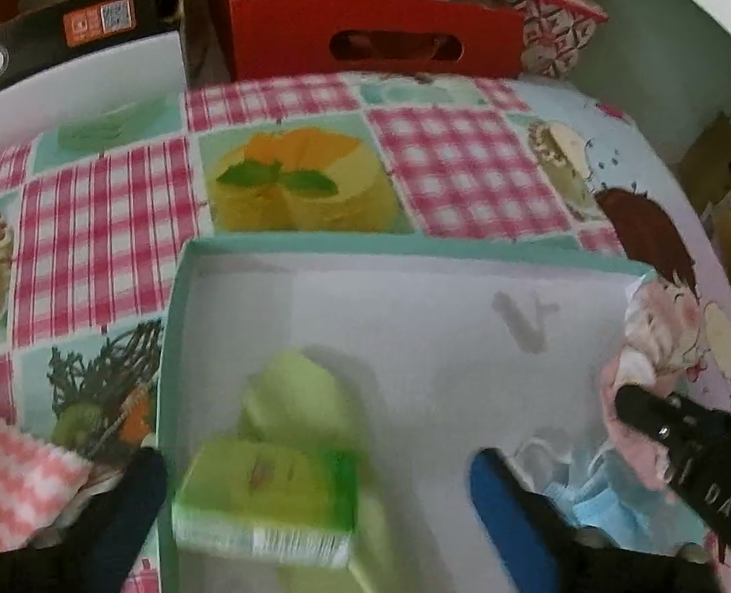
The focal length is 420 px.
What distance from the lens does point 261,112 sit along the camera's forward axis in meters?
0.264

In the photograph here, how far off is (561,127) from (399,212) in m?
0.212

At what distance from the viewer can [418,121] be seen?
0.947 feet

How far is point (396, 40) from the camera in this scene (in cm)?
36.4

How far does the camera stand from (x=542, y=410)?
0.205m

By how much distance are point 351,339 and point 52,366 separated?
158mm

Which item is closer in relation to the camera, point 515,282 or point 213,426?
point 213,426

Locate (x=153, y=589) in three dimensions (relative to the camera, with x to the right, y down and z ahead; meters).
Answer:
(-0.092, 0.130, 0.132)

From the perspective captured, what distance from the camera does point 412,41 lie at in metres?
0.371

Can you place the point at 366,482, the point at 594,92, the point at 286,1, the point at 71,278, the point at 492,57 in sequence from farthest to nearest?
the point at 594,92 > the point at 492,57 > the point at 286,1 > the point at 71,278 > the point at 366,482

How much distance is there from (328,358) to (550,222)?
0.188m

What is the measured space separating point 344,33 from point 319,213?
0.232m

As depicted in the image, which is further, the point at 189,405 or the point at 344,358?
the point at 344,358

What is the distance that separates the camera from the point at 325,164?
0.826 feet

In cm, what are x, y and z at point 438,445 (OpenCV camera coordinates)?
(3.6, 7.0, 18.6)

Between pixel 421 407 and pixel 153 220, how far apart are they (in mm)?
179

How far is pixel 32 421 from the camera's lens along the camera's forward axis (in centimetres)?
15.2

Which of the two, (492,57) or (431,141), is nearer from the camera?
(431,141)

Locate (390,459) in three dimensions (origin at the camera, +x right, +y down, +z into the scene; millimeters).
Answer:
(12, 74, 178)

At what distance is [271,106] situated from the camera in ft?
0.878

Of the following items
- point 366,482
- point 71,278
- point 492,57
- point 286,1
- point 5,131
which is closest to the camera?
point 366,482

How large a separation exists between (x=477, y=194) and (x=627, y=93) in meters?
0.911

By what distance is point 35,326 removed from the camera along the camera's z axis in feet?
0.565
